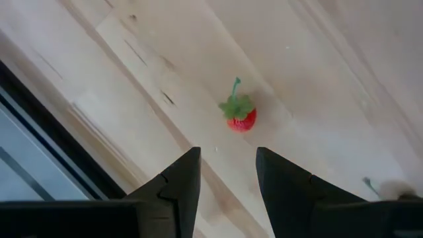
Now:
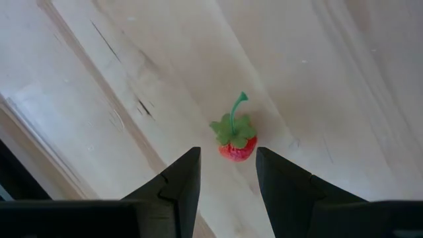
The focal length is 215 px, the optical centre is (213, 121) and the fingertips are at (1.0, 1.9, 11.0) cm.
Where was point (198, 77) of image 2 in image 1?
[205, 70]
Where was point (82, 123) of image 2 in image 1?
[125, 116]
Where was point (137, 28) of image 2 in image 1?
[156, 39]
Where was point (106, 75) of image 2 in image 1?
[138, 77]
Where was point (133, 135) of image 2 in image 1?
[162, 120]
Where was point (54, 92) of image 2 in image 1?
[102, 94]
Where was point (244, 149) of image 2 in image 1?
[246, 120]
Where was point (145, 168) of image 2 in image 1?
[173, 145]
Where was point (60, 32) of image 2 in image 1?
[102, 49]
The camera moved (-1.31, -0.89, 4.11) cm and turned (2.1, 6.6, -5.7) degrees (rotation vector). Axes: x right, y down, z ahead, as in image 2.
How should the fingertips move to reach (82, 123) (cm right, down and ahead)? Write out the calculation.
In image 1: (125, 116)
Lens distortion: small
Without the rotation = (125, 116) rotated by (-2.1, -6.6, 5.7) degrees = (95, 113)
Disparity in x = 95 - 82 = 13 px
Pixels from centre = 95 - 213 = -118 px
Depth = (focal length * move right - pixels from centre * move ahead) / disparity = (215 * (-1.31) - (-118) * 4.11) / 13 = (-281.65 - (-484.98)) / 13 = 203.33 / 13 = 15.6 cm
Right of the camera = (x - centre x) * depth / focal length = (82 - 213) * 15.6 / 215 = -9.5 cm
Down from the camera = (y - centre y) * depth / focal length = (123 - 121) * 15.6 / 215 = 0.1 cm
From the fingertips = (right, down, depth) - fingertips = (-9.5, 0.1, 15.6) - (1.0, 1.9, 11.0) = (-10.5, -1.8, 4.6) cm
If I closed now, would that point be between the fingertips? no
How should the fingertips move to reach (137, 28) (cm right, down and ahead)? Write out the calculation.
In image 1: (156, 39)
Lens distortion: small
Without the rotation = (156, 39) rotated by (-2.1, -6.6, 5.7) degrees = (138, 39)
Disparity in y = 39 - 28 = 11 px
Pixels from centre = 39 - 121 = -82 px
Depth = (focal length * move down - pixels from centre * move ahead) / disparity = (215 * (-0.89) - (-82) * 4.11) / 11 = (-191.35 - (-337.02)) / 11 = 145.67 / 11 = 13.2 cm
Right of the camera = (x - centre x) * depth / focal length = (137 - 213) * 13.2 / 215 = -4.7 cm
Down from the camera = (y - centre y) * depth / focal length = (28 - 121) * 13.2 / 215 = -5.7 cm
From the fingertips = (right, down, depth) - fingertips = (-4.7, -5.7, 13.2) - (1.0, 1.9, 11.0) = (-5.7, -7.6, 2.2) cm
If I closed now, would that point be between the fingertips? no
